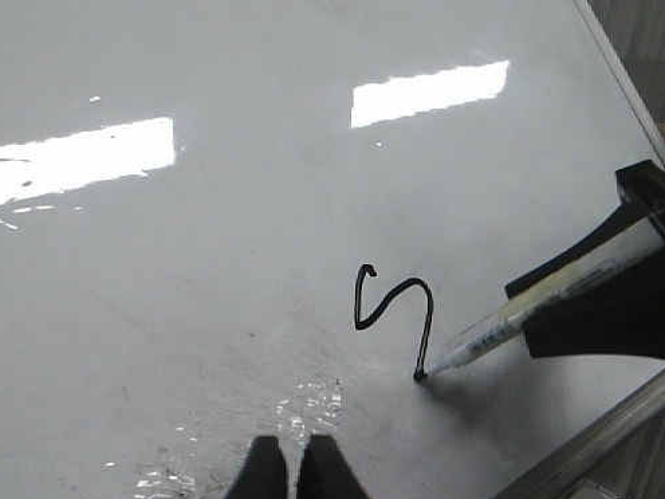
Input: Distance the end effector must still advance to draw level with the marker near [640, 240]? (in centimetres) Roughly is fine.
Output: About 18 centimetres
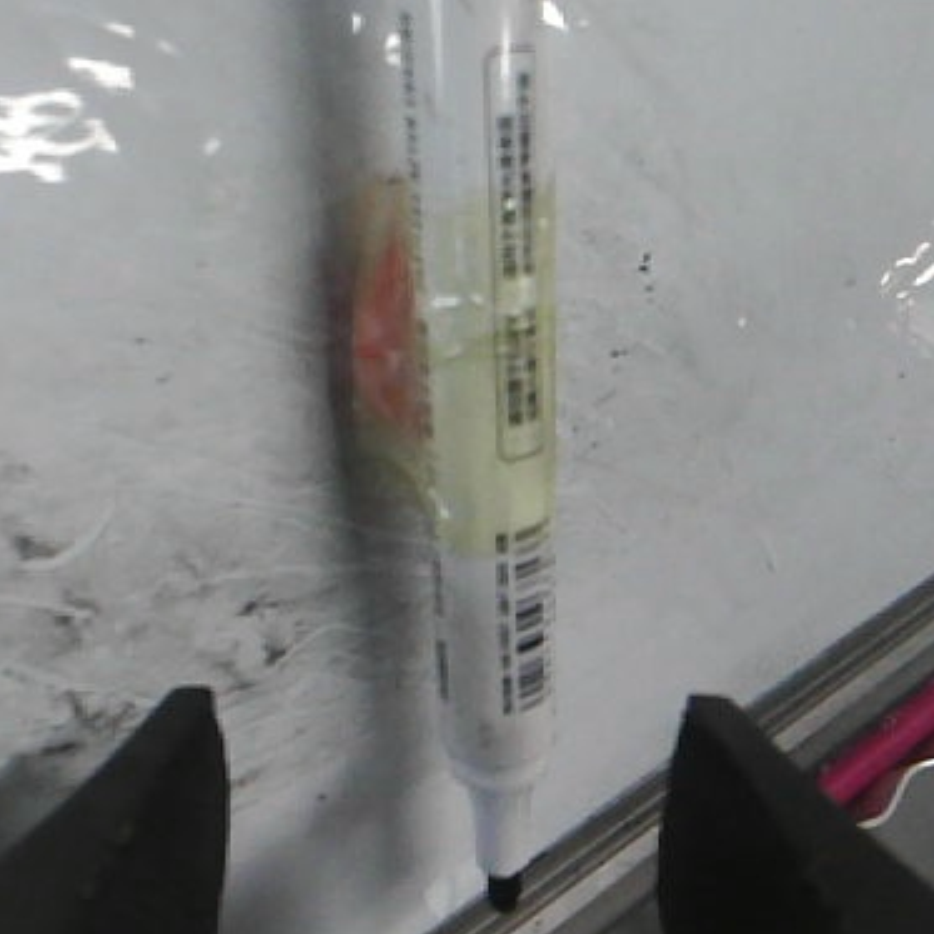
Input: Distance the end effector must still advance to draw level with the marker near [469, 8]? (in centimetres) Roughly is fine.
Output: About 4 centimetres
